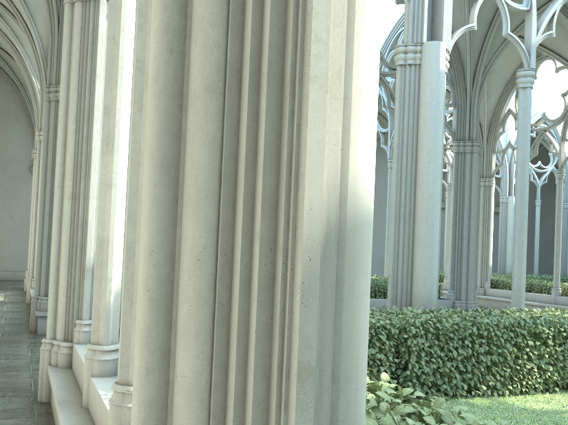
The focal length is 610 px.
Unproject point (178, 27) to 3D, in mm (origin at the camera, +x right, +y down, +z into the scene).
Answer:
(-272, -477, 1587)

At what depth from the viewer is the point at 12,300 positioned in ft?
47.5

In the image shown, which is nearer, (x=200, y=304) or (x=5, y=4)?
(x=200, y=304)

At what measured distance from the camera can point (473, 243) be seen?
13251 mm

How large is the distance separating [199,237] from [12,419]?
4467 millimetres

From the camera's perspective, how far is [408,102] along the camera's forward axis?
291 inches

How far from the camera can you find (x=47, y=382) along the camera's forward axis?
18.6 feet

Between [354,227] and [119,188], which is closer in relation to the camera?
[354,227]

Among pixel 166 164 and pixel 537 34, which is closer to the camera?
pixel 166 164

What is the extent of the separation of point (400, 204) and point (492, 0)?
757 centimetres

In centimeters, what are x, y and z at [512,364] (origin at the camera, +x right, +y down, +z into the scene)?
(244, 163, 653)

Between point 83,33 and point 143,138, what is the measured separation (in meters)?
3.17

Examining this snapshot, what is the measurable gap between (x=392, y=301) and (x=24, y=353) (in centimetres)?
486

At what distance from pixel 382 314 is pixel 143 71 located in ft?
12.5

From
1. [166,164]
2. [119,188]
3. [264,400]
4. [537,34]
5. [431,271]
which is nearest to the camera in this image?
[264,400]

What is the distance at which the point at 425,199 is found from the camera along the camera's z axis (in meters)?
7.18

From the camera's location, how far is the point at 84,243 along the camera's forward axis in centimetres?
563

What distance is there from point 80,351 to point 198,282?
13.4ft

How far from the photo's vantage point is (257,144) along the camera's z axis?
4.84 ft

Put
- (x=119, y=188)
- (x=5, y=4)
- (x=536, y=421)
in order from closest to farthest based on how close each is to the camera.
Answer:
(x=119, y=188) → (x=536, y=421) → (x=5, y=4)

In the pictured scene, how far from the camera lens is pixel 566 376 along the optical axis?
6.90m

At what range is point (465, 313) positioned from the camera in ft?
21.1

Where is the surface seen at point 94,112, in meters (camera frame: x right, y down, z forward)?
(-1.76, -0.93, 5.67)
